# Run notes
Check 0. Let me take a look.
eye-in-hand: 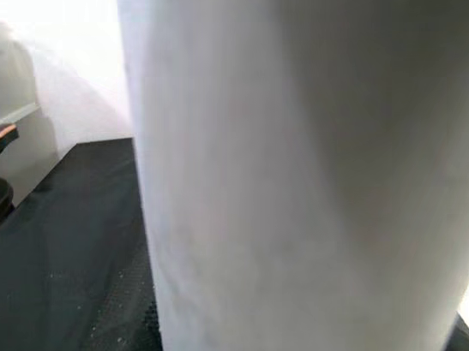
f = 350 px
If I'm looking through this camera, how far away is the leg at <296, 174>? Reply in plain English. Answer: 0.049 m from the camera.
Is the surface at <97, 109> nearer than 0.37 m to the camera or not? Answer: No
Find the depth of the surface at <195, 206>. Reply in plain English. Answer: The camera is 0.064 m from the surface at <195, 206>.
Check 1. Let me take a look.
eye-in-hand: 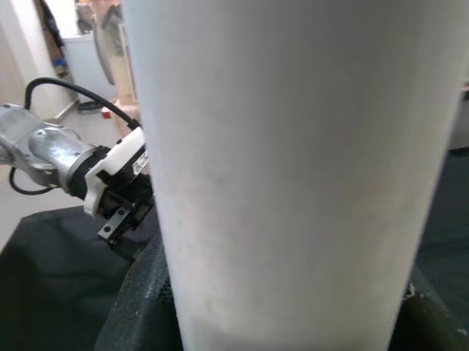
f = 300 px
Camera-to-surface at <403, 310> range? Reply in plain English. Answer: That's 0.063 m.
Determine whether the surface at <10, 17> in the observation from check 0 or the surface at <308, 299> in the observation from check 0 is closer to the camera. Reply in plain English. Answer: The surface at <308, 299> in the observation from check 0, I think.
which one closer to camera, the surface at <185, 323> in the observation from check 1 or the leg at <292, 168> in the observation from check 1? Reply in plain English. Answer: The leg at <292, 168> in the observation from check 1 is nearer.
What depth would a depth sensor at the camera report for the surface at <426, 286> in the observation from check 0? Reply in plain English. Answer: Close to 0.061 m.
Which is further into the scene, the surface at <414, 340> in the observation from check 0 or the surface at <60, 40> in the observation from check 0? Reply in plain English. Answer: I think the surface at <60, 40> in the observation from check 0.
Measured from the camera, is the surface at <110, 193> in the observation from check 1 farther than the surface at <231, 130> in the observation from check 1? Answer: Yes
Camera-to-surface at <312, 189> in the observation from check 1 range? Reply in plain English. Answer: I'd estimate 0.043 m.
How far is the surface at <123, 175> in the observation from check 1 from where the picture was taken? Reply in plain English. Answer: Roughly 0.245 m from the viewpoint.
